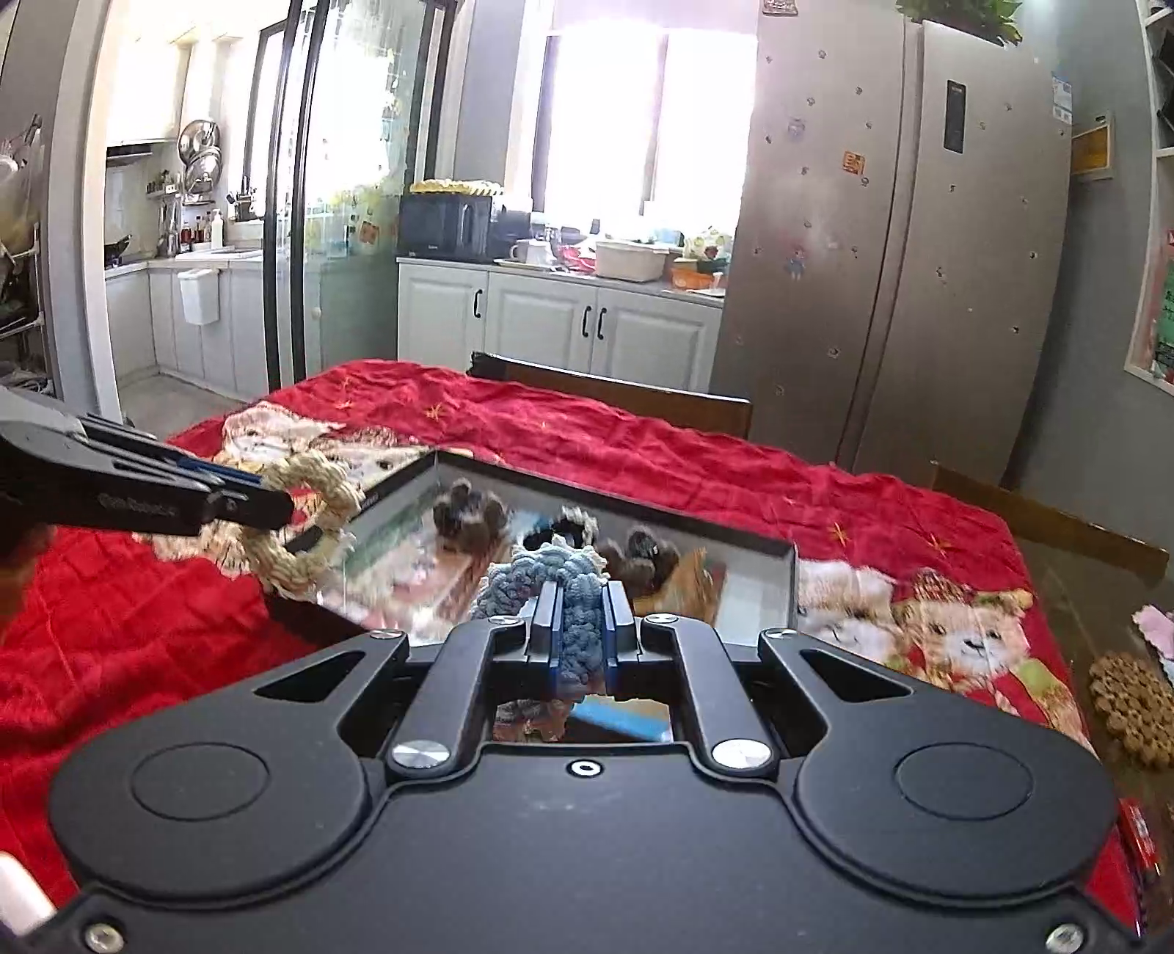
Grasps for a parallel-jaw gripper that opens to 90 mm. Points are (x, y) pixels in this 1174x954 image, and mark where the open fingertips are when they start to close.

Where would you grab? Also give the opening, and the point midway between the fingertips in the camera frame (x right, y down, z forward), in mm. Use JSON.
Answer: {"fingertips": [[416, 536], [520, 521]], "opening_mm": 84, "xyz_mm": [-88, 52, 416]}

